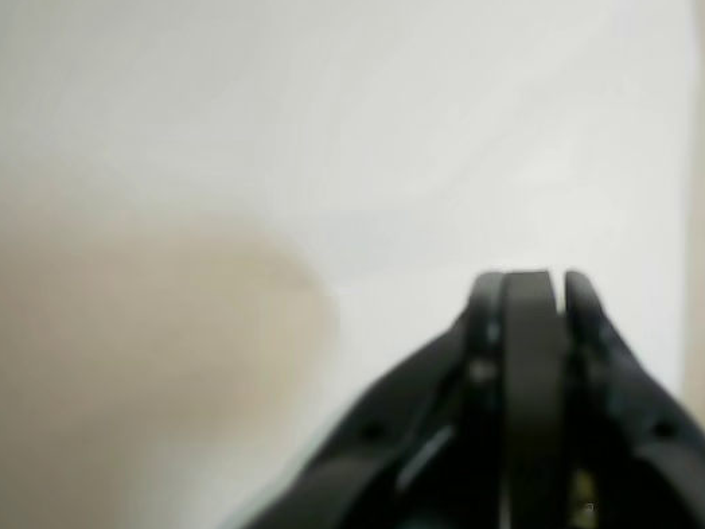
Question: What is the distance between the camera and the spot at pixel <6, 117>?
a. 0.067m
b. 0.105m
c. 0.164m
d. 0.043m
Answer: c

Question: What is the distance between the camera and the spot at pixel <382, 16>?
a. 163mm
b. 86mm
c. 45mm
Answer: a

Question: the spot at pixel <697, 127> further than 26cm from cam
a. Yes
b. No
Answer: b

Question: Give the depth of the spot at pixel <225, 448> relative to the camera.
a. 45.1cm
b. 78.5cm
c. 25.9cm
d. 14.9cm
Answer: d

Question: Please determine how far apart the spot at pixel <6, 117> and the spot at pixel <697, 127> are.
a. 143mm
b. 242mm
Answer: a

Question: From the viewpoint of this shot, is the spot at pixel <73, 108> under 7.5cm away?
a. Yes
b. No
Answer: b

